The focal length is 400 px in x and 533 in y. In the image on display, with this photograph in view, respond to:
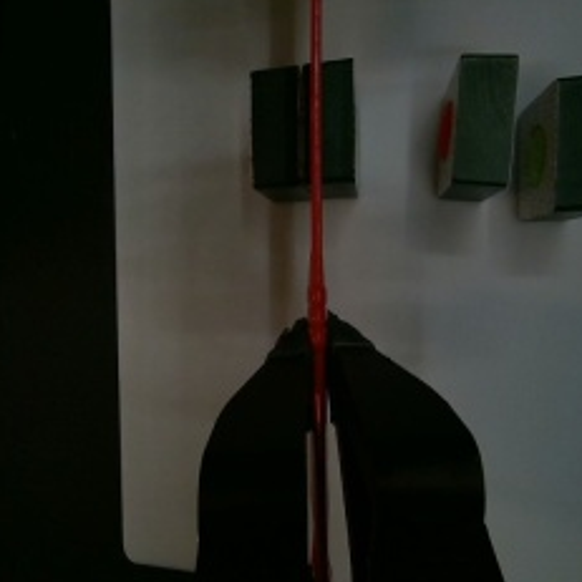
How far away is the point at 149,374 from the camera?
0.215 m

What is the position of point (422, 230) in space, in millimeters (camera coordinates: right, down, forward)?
(61, -21, 182)

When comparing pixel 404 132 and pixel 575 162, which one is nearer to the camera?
pixel 575 162

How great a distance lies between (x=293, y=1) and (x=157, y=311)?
13.6 cm

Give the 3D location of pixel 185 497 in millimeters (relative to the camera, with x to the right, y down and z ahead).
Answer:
(-58, 84, 213)

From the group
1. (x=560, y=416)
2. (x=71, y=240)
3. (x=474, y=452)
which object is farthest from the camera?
(x=71, y=240)

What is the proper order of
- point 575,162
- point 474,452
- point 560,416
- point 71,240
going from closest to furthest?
1. point 474,452
2. point 575,162
3. point 560,416
4. point 71,240

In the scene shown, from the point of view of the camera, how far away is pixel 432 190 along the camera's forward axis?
0.591 ft

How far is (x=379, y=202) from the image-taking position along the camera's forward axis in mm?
185

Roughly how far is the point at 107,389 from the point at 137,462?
3.5 cm

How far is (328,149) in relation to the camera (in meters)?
0.144

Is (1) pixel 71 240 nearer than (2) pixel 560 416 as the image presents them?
No

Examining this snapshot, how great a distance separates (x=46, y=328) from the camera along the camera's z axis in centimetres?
22.7

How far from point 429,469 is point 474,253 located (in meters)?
0.128

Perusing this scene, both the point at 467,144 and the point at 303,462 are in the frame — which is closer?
the point at 303,462

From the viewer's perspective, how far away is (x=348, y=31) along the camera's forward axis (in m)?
0.186

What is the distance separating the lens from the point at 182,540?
8.43 inches

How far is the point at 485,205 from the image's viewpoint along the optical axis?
0.176m

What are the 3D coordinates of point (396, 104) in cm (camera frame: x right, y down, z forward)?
(4.9, -6.5, 18.2)

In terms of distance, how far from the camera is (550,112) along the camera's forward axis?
13.6 centimetres

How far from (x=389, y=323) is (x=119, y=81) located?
0.170m

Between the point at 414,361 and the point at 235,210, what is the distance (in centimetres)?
10.4

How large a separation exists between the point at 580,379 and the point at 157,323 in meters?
0.206
